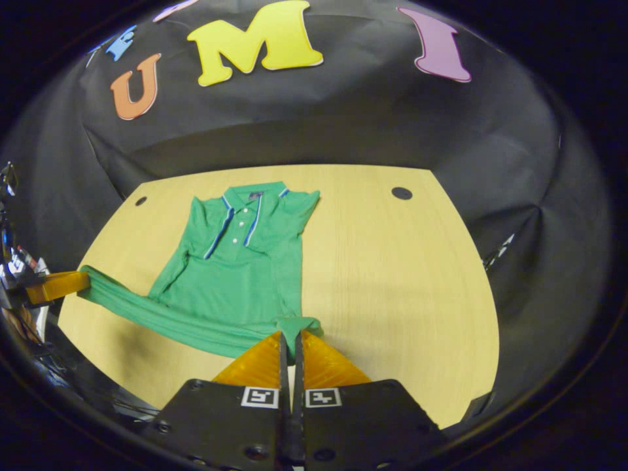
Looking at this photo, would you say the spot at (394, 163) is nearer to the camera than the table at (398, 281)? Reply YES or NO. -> NO
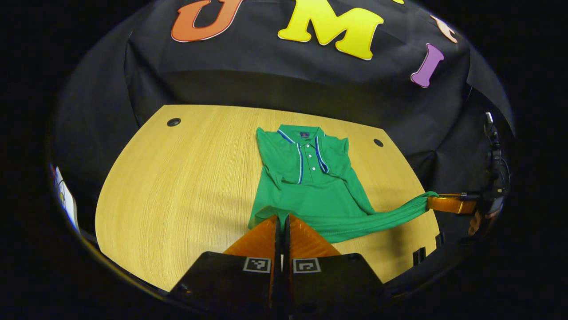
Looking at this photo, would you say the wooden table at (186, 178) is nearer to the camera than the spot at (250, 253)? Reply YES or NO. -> NO
